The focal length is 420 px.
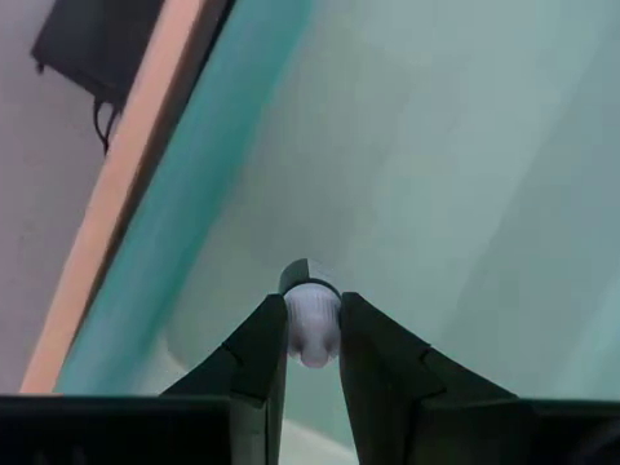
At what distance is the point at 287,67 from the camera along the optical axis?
0.143m

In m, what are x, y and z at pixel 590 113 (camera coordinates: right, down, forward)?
(0.098, -0.042, 0.154)

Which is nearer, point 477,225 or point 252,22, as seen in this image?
point 252,22

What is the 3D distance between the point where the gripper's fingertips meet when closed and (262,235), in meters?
0.049

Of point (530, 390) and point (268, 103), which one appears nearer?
point (268, 103)

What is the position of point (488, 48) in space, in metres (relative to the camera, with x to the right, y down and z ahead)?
(0.061, -0.063, 0.148)

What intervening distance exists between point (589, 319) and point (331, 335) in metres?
0.119

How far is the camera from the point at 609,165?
0.157 meters

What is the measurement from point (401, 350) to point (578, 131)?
0.414 feet

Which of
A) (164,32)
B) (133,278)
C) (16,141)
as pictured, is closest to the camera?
(164,32)

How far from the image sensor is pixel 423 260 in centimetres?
15.7

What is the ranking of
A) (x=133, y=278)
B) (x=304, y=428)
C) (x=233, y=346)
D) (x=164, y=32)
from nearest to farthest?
(x=233, y=346)
(x=164, y=32)
(x=133, y=278)
(x=304, y=428)

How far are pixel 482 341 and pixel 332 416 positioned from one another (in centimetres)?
6.4

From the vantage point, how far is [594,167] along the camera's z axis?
0.513 feet

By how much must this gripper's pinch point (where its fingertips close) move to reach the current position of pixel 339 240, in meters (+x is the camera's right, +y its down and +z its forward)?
(0.010, -0.017, 0.044)

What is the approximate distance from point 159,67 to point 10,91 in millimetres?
602

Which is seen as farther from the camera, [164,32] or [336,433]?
[336,433]

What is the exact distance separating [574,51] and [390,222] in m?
0.085

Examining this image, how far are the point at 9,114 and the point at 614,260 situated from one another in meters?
0.700

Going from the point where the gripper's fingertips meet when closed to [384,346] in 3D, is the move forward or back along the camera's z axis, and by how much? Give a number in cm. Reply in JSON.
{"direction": "back", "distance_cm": 3.6}

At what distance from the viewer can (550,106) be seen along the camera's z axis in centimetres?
15.3

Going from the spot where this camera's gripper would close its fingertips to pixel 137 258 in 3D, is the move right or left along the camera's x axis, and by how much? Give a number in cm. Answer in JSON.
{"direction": "left", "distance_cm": 6.1}

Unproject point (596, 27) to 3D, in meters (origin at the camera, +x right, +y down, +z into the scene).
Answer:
(0.097, -0.069, 0.150)

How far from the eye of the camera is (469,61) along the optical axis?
0.148 metres

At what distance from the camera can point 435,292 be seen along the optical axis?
6.26 inches

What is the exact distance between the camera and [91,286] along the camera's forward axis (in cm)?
13.7

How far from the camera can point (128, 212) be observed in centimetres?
13.4
